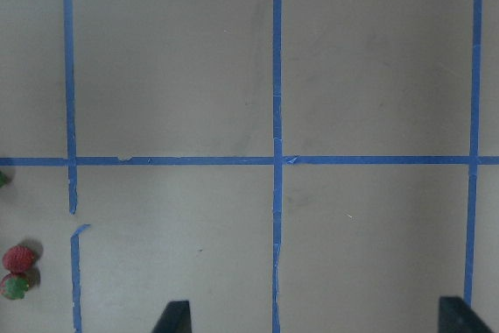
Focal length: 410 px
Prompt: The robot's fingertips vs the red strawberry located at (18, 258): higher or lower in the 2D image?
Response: lower

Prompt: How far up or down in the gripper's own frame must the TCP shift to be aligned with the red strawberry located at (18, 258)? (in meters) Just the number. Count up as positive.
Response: -0.087

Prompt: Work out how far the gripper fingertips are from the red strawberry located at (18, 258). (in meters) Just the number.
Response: 0.445

